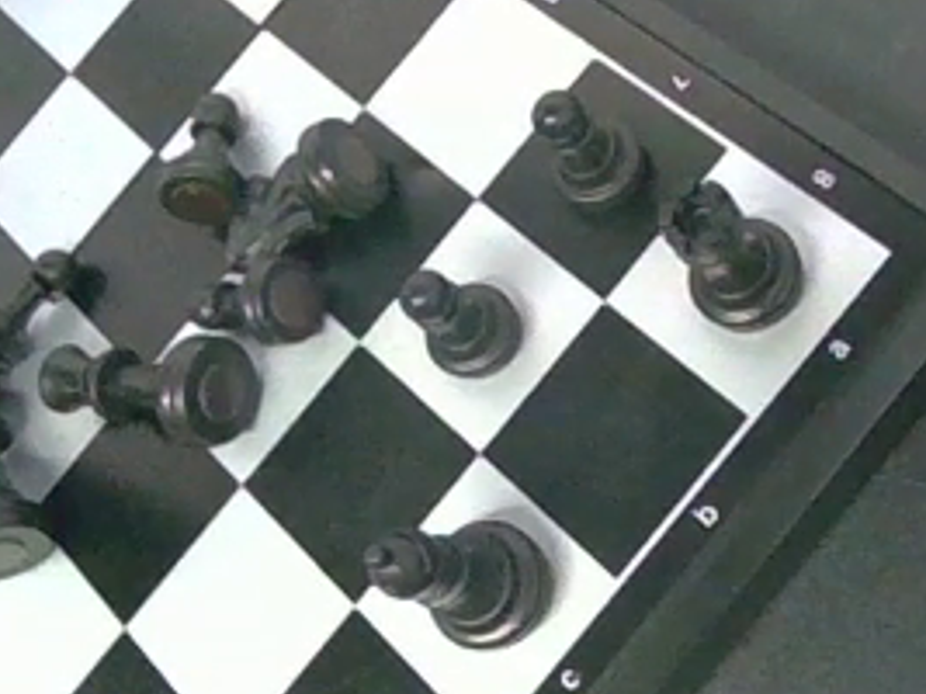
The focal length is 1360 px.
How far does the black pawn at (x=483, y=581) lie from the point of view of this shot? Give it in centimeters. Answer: 20.1 cm.
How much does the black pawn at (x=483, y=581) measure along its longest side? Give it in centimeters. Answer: 2.5 cm.
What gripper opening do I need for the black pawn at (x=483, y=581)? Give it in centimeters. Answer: 1.7 cm.
